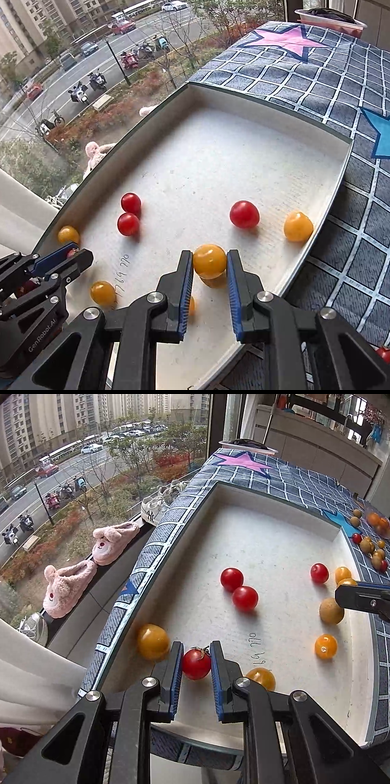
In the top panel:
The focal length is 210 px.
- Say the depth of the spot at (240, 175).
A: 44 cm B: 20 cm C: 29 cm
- B
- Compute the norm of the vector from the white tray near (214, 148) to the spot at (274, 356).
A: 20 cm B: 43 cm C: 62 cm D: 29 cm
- A
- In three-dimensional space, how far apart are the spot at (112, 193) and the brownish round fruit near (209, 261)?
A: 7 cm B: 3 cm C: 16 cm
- C
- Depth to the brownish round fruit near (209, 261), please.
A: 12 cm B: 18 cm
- A
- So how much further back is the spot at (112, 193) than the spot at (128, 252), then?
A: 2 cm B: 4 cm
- B
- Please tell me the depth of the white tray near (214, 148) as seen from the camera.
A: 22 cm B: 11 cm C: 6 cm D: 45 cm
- A
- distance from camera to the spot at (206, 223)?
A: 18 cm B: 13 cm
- A
